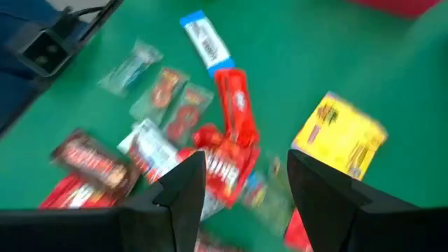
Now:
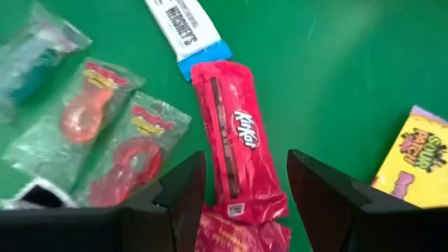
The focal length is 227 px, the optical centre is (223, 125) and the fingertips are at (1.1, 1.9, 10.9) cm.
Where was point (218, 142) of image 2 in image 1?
[226, 108]
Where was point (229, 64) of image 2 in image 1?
[234, 70]
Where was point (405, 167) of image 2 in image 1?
[317, 123]
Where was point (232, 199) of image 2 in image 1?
[233, 130]
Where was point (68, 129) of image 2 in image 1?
[155, 100]
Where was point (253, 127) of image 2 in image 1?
[243, 102]
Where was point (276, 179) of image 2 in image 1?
[254, 123]
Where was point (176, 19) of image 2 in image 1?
[206, 47]
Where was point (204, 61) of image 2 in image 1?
[221, 69]
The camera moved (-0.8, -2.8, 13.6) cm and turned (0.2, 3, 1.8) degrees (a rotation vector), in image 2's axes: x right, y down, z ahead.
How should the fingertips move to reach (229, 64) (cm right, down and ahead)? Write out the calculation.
Match in image 1: (234, 70)
Lens distortion: small
Corrected for the turn = (234, 70) rotated by (-0.2, -3, -1.8) degrees = (220, 71)
Shift in x = 220 - 229 = -9 px, too small to triangulate
Depth ~ 13.5 cm
Right of the camera = (x - centre x) * depth / focal length = (229 - 223) * 13.5 / 227 = 0.4 cm
Down from the camera = (y - centre y) * depth / focal length = (64 - 125) * 13.5 / 227 = -3.6 cm
Offset = (right, down, depth) - fingertips = (0.4, -3.6, 13.5) - (1.1, 1.9, 10.9) = (-0.7, -5.5, 2.6) cm
Between the fingers? no
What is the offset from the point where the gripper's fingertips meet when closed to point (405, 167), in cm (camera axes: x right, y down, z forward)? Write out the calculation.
Match in image 1: (317, 123)
Lens distortion: small
Corrected for the turn = (317, 123) rotated by (-0.2, -3, -1.8) degrees = (303, 121)
Shift in x = 303 - 405 = -102 px
Pixels from centre = 303 - 223 = 80 px
Depth = (focal length * move right - pixels from centre * move ahead) / shift = (227 * (-0.8) - 80 * 13.6) / (-102) = (-181.6 - 1088) / (-102) = -1269.6 / (-102) = 12.4 cm
Right of the camera ~ 10.1 cm
Down from the camera ~ 2.4 cm
Offset = (right, down, depth) - fingertips = (10.1, 2.4, 12.4) - (1.1, 1.9, 10.9) = (9.0, 0.5, 1.5) cm
Between the fingers? no
